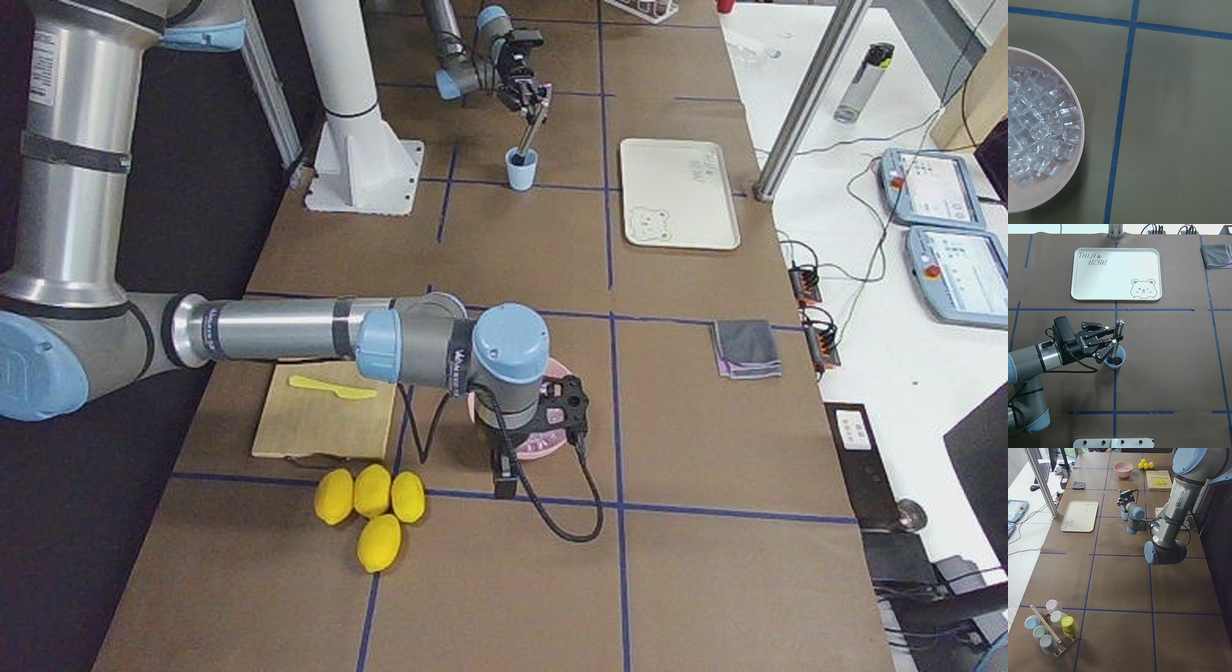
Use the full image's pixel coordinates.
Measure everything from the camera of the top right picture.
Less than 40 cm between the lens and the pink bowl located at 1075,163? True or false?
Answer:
True.
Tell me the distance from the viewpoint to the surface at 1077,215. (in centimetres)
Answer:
About 36.2 cm from the camera.
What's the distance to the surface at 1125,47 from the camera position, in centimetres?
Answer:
The camera is 34.6 cm from the surface at 1125,47.
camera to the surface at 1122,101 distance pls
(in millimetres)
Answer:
Approximately 351 mm.
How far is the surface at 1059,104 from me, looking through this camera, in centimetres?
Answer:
Estimated at 29.5 cm.
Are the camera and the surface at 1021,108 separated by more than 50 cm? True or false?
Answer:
False.
